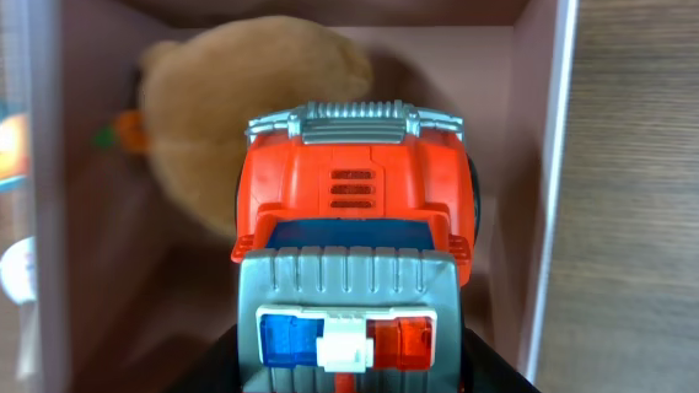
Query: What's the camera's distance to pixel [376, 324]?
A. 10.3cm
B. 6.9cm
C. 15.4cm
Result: B
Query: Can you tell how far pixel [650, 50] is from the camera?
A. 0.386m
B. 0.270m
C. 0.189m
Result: C
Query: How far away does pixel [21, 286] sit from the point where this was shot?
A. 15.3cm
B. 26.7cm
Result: B
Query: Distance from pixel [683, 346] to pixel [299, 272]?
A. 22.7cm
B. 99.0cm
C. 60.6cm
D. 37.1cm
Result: A
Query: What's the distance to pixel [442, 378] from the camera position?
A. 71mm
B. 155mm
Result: A
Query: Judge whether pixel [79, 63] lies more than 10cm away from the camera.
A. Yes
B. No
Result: A
